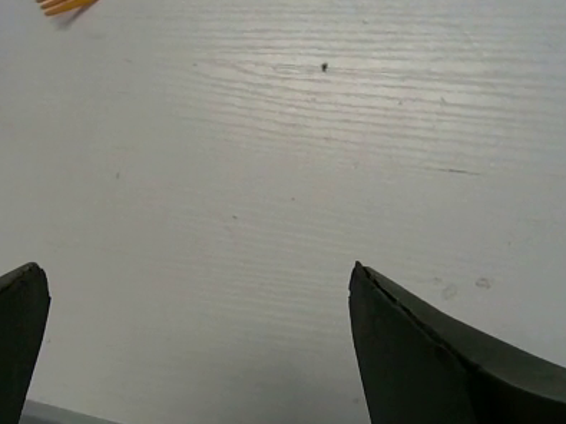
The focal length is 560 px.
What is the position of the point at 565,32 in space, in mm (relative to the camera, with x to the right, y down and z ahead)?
(123, -79, 260)

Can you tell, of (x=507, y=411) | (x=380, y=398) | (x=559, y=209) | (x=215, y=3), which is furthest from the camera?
(x=215, y=3)

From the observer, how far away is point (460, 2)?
26.7 cm

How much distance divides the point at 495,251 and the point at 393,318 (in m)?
0.165

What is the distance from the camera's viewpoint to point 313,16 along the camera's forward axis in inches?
10.98

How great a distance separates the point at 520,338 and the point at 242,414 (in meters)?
0.136

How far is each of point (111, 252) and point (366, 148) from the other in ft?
0.472

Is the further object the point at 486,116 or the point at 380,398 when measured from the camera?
the point at 486,116

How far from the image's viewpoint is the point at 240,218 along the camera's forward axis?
0.931ft

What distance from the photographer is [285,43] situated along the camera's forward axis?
28.1cm

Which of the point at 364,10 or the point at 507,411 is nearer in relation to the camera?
the point at 507,411

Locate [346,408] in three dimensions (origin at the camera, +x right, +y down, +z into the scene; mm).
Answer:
(30, 95, 274)

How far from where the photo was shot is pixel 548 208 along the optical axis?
0.853ft

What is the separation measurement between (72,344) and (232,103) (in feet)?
0.519

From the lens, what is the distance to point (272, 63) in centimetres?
28.2

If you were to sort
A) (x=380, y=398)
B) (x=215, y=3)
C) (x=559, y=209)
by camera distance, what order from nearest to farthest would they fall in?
(x=380, y=398), (x=559, y=209), (x=215, y=3)

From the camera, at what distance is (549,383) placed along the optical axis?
0.079 m

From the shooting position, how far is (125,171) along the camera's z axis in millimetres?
295

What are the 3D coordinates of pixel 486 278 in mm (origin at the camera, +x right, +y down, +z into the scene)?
(91, 30, 264)

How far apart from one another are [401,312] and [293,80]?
0.189 m

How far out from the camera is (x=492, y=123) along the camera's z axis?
264mm

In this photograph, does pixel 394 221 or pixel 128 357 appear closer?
pixel 394 221

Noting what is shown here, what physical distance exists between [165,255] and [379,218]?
110 mm
